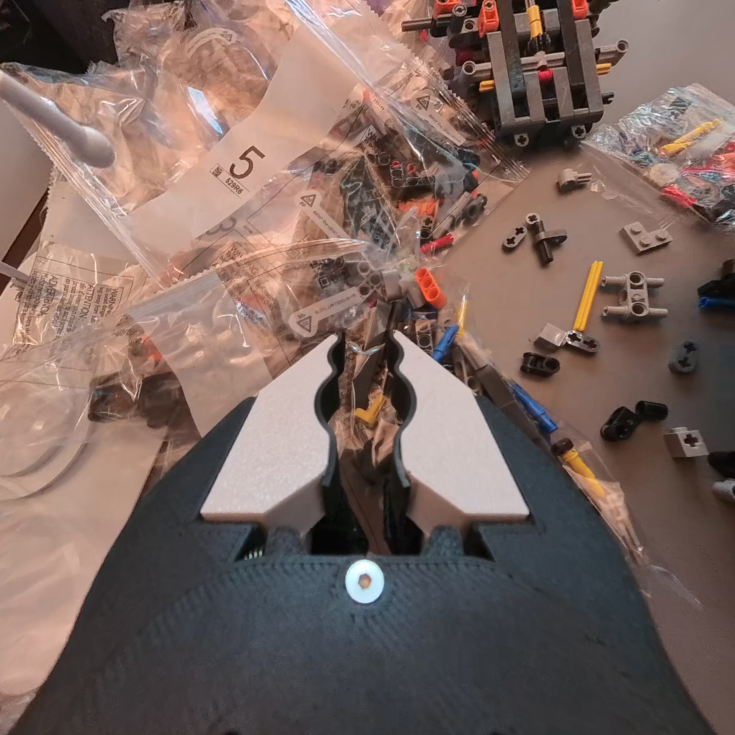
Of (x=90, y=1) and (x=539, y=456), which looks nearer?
(x=539, y=456)

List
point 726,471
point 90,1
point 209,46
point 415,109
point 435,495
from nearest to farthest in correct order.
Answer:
point 435,495 < point 726,471 < point 415,109 < point 209,46 < point 90,1

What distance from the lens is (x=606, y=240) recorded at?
0.526 ft

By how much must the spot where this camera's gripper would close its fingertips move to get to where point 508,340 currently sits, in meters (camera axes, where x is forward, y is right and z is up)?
(0.003, 0.070, -0.002)

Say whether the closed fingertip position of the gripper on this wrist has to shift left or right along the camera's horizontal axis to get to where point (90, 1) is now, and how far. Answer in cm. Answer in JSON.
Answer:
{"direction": "left", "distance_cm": 21.1}

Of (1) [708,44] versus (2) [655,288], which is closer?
(2) [655,288]

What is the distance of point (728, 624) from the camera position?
112 millimetres

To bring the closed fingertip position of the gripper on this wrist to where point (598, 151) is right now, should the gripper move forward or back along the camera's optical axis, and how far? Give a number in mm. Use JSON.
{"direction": "forward", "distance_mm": 20}

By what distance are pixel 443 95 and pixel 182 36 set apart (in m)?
0.19

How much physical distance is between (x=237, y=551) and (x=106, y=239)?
0.20m

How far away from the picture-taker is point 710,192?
15.5 cm

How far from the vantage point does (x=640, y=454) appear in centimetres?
13.2

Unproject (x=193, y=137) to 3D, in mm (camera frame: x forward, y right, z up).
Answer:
(191, -108, 142)

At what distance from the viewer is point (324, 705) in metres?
0.04

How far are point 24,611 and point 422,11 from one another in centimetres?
40.6

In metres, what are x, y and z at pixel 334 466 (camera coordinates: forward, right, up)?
(0.072, -0.008, -0.023)

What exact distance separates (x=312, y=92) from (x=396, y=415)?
0.587ft

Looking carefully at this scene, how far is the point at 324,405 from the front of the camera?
10.0 centimetres

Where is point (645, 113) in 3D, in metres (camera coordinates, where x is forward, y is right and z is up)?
(0.171, 0.154, 0.141)

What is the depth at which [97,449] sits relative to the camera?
0.17 metres

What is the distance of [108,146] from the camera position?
9.5 centimetres

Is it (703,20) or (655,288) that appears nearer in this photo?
(655,288)

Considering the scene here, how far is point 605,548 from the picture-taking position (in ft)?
0.19

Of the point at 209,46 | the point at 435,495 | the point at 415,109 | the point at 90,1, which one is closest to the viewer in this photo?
the point at 435,495

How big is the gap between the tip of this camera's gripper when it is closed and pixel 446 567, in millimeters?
113

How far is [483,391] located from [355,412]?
2.20 inches

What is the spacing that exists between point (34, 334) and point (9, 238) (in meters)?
0.15
